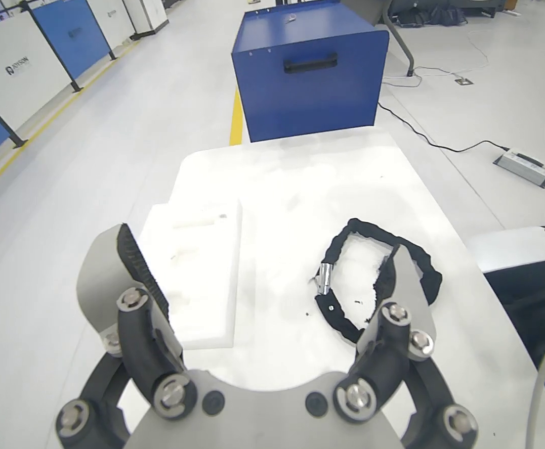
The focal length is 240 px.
Give the 3D distance separating pixel 197,329 and pixel 465,330. [inches] Round it. Format: JSON
Answer:
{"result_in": 15}
Looking at this photo, is pixel 211,44 or pixel 327,171 farther from where the picture was taken? Format: JSON
Answer:
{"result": "pixel 211,44"}
From this vantage point, how far off is pixel 126,75, in inches? Round it. Format: JSON
Answer:
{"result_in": 137}
